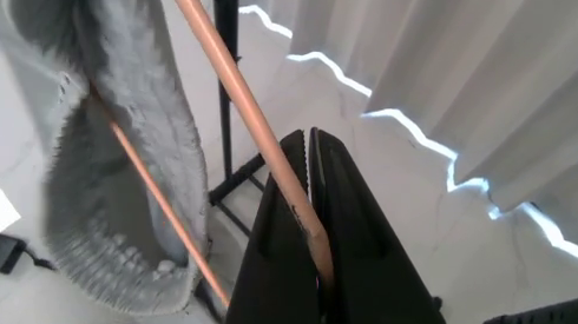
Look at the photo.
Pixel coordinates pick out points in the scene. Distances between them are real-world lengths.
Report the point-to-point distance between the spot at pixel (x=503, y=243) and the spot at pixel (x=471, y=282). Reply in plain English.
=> Looks like 0.6 feet.
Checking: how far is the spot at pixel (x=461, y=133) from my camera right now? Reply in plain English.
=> That's 4.4 feet.
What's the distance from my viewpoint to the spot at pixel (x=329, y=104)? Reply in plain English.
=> Approximately 4.9 feet.
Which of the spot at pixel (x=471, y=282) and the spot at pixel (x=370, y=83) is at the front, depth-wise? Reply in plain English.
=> Should be the spot at pixel (x=471, y=282).
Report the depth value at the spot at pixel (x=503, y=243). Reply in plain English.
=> It's roughly 4.3 feet from the lens.
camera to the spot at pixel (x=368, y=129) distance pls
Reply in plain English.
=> Looks like 4.8 feet.
